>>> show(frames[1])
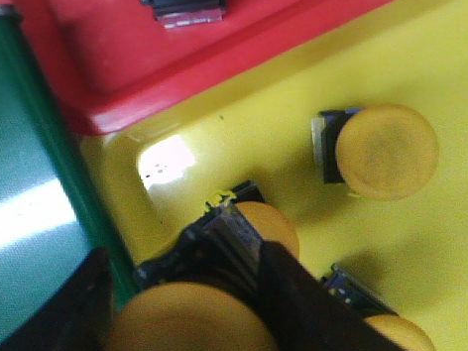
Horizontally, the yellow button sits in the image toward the right.
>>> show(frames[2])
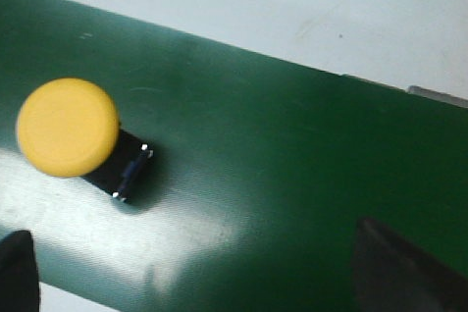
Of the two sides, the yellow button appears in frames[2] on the left.
